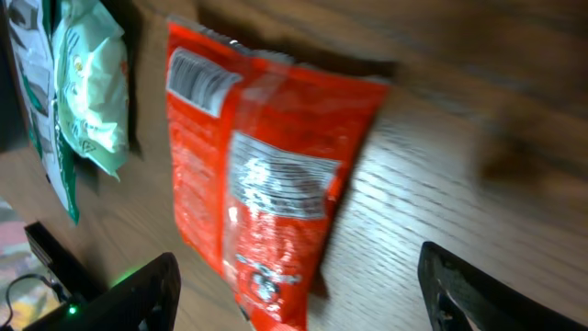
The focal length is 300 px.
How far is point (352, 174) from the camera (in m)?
0.14
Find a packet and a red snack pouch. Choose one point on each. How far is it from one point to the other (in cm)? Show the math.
Packet: pixel (88, 45), depth: about 16.7 cm
Red snack pouch: pixel (270, 118), depth: about 11.2 cm
Difference in the image plane: about 11.8 cm
Depth difference = 16.7 - 11.2 = 5.5 cm
Total distance = sqrt(difference in the image plane^2 + depth difference^2) = sqrt(11.8^2 + 5.5^2) = 13.0 cm
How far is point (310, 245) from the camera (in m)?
0.14
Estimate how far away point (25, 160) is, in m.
0.43
